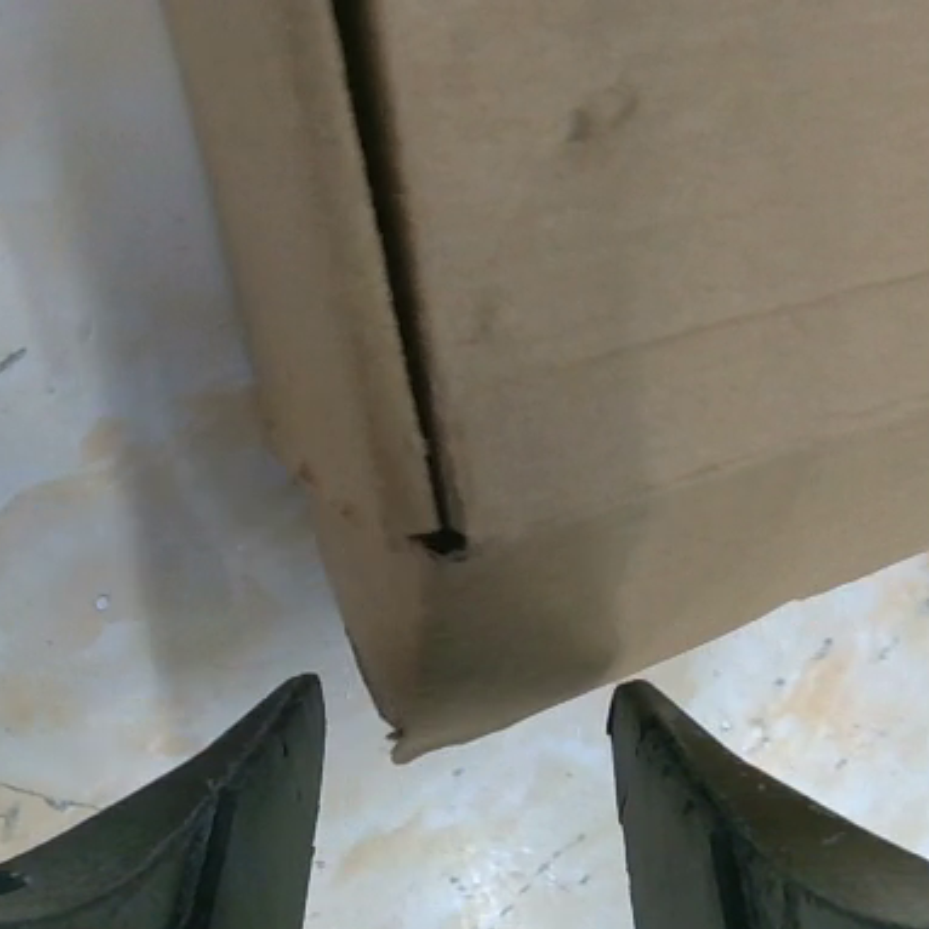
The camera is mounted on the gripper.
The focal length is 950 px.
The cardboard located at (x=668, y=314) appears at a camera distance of 10.0 cm.
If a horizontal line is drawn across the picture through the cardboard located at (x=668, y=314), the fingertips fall below it.
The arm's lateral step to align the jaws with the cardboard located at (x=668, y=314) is 2.0 cm to the right.
